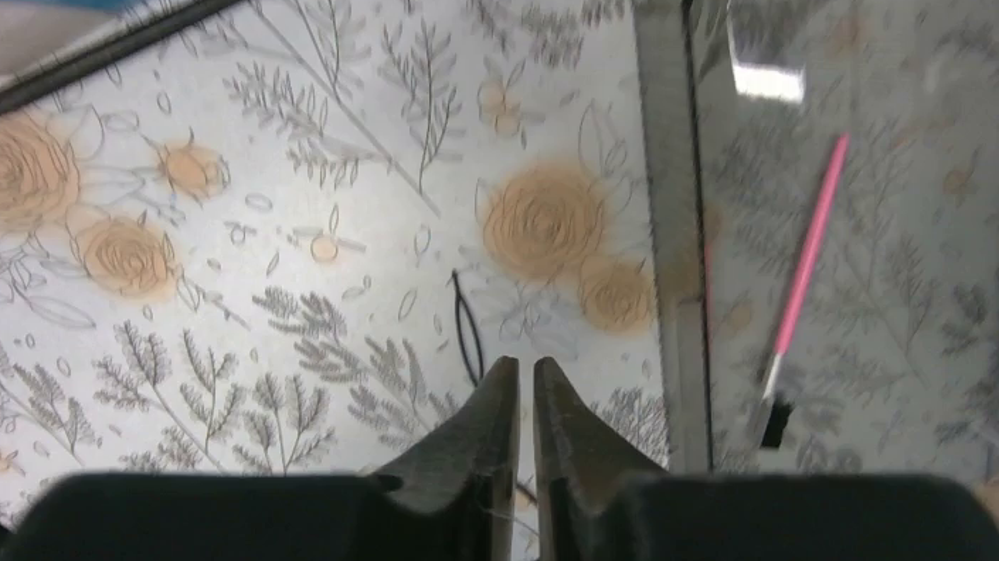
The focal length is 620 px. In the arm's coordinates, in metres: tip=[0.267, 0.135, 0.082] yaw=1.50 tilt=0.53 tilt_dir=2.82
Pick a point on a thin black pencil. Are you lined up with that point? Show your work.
Thin black pencil: at (36, 85)
Going straight down, the gripper lands at: (496, 266)
Offset right in the image ≈ -0.136 m
Offset up in the image ≈ 0.065 m
Image right, in the arm's axes = (cos(yaw), sin(yaw)) = (cos(1.50), sin(1.50)) = (0.071, 0.997)
Image up, in the arm's axes = (-sin(yaw), cos(yaw)) = (-0.997, 0.071)
Move = offset right · image right + offset up · image up = -0.136 · (0.071, 0.997) + 0.065 · (-0.997, 0.071) = (-0.074, -0.131) m
Target = tip + move = (0.267, 0.135) + (-0.074, -0.131) = (0.193, 0.004) m
Distance to move = √((-0.074)² + (-0.131)²) = 0.150 m
Lined up (within 0.02 m)? 0.150 ≥ 0.02, so no
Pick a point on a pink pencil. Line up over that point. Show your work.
Pink pencil: at (758, 422)
Going straight down, the gripper lands at: (496, 266)
Offset right in the image ≈ 0.113 m
Offset up in the image ≈ -0.078 m
Image right, in the arm's axes = (cos(yaw), sin(yaw)) = (cos(1.50), sin(1.50)) = (0.071, 0.997)
Image up, in the arm's axes = (-sin(yaw), cos(yaw)) = (-0.997, 0.071)
Move = offset right · image right + offset up · image up = 0.113 · (0.071, 0.997) + (-0.078) · (-0.997, 0.071) = (0.086, 0.107) m
Target = tip + move = (0.267, 0.135) + (0.086, 0.107) = (0.353, 0.242) m
Distance to move = √(0.086² + 0.107²) = 0.137 m
Lined up already (within 0.02 m)? 0.137 ≥ 0.02, so no
